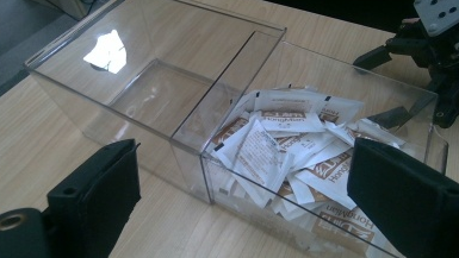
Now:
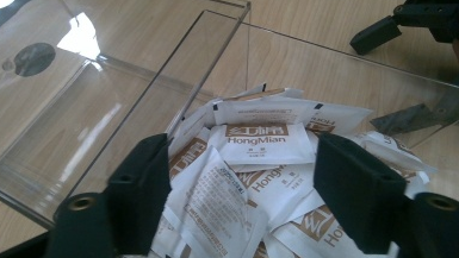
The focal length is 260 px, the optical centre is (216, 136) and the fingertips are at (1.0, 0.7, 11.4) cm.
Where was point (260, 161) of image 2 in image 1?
[287, 130]
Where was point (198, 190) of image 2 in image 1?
[246, 144]
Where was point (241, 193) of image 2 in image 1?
[275, 146]
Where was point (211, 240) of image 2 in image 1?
[254, 175]
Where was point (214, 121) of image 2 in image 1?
[252, 107]
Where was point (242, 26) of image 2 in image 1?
[280, 43]
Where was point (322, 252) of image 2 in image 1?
[327, 185]
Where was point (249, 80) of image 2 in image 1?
[279, 82]
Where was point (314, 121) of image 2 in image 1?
[323, 112]
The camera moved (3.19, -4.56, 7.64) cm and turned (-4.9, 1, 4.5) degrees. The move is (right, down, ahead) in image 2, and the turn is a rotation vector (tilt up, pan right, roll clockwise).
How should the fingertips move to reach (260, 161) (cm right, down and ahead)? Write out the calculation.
Same point in image 1: (287, 130)
Lens distortion: small
With the camera's turn undone = (287, 130) rotated by (4.9, -1, -4.5) degrees = (281, 102)
Disparity in y = 102 - 161 = -59 px
Pixels from centre = 102 - 136 = -34 px
Depth = (focal length * move down - pixels from centre * move ahead) / disparity = (260 * (-4.56) - (-34) * 7.64) / (-59) = (-1185.6 - (-259.76)) / (-59) = -925.84 / (-59) = 15.7 cm
Right of the camera = (x - centre x) * depth / focal length = (260 - 216) * 15.7 / 260 = 2.7 cm
Down from the camera = (y - centre y) * depth / focal length = (161 - 136) * 15.7 / 260 = 1.5 cm
From the fingertips = (right, down, depth) - fingertips = (2.7, 1.5, 15.7) - (1.0, 0.7, 11.4) = (1.7, 0.8, 4.3) cm
Would the fingertips close on that exact spot? no
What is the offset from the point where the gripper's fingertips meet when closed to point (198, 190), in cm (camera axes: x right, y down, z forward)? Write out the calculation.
Same point in image 1: (246, 144)
Lens distortion: small
With the camera's turn undone = (246, 144) rotated by (4.9, -1, -4.5) degrees = (241, 120)
Disparity in y = 120 - 190 = -70 px
Pixels from centre = 120 - 136 = -16 px
Depth = (focal length * move down - pixels from centre * move ahead) / disparity = (260 * (-4.56) - (-16) * 7.64) / (-70) = (-1185.6 - (-122.24)) / (-70) = -1063.36 / (-70) = 15.2 cm
Right of the camera = (x - centre x) * depth / focal length = (198 - 216) * 15.2 / 260 = -1.1 cm
Down from the camera = (y - centre y) * depth / focal length = (190 - 136) * 15.2 / 260 = 3.2 cm
From the fingertips = (right, down, depth) - fingertips = (-1.1, 3.2, 15.2) - (1.0, 0.7, 11.4) = (-2.1, 2.5, 3.8) cm
Would the fingertips close on that exact spot? no
